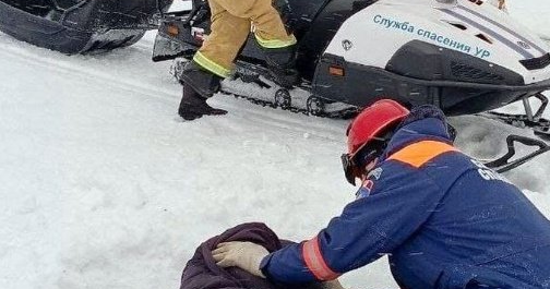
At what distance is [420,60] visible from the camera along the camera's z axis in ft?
13.0

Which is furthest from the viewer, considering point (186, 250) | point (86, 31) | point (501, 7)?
point (86, 31)

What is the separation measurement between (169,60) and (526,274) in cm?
400

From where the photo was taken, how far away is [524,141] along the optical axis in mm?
3759

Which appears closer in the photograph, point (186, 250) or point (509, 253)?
point (509, 253)

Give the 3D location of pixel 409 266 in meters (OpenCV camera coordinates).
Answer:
(0.41, 0.37, 2.24)

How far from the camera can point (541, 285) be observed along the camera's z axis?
1.98 meters

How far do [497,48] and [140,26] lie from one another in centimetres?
285

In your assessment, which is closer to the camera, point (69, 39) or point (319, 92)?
point (319, 92)

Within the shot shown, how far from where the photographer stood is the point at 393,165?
215 centimetres

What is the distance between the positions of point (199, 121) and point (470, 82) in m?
1.64

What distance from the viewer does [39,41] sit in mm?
5659

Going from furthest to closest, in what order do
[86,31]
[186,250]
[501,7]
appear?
[86,31], [501,7], [186,250]

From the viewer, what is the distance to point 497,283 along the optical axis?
79.0 inches

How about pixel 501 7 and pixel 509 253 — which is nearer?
pixel 509 253

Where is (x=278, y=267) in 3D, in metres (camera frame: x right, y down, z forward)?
(0.01, 0.40, 2.42)

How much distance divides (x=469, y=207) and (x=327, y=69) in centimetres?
232

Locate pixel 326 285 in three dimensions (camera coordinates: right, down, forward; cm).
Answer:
(18, 49, 259)

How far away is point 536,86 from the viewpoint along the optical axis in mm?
3833

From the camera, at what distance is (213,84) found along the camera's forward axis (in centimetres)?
452

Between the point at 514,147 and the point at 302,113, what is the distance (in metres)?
1.35

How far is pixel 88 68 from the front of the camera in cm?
538

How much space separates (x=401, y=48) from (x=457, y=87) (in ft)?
1.23
